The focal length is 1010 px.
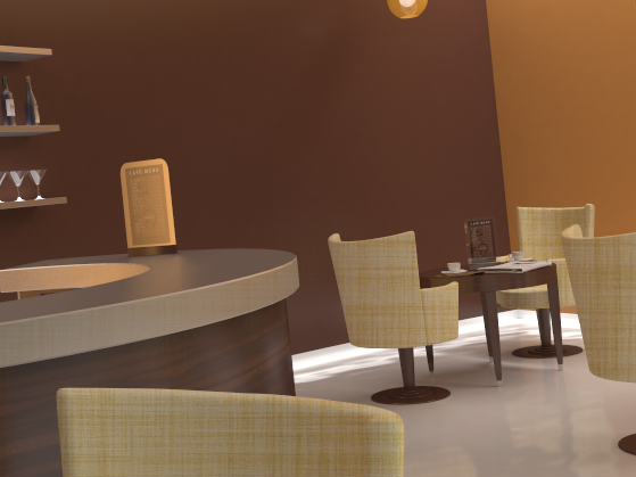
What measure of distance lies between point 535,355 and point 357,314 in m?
1.74

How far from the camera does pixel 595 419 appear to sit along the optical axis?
535 cm

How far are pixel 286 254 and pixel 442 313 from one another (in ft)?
8.31

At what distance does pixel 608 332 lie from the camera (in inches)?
179

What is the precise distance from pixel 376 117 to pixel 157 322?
5743mm

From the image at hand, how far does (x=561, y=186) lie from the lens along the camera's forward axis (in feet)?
27.1

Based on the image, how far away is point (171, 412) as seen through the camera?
70.5 inches

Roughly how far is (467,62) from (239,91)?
2300 mm

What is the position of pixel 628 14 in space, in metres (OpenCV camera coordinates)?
(2.24, -1.63, 7.51)

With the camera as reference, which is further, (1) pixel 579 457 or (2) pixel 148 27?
(2) pixel 148 27

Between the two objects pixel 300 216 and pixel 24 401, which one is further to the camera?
pixel 300 216

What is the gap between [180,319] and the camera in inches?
100

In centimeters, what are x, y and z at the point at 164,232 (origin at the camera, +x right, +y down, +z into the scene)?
(-66, -2, 432)

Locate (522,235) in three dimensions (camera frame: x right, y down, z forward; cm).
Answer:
(150, -3, 761)

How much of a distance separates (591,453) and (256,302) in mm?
2479

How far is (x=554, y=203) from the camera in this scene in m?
8.34

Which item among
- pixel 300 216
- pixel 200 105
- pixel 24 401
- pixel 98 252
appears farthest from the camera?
pixel 300 216

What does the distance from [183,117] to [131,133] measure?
473 mm

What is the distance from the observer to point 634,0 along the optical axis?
7458mm

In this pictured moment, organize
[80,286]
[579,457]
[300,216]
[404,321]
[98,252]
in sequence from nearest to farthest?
1. [80,286]
2. [579,457]
3. [404,321]
4. [98,252]
5. [300,216]

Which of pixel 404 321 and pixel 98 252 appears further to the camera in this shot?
pixel 98 252

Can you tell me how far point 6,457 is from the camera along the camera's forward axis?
2.26 meters

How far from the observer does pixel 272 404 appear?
1.72 m
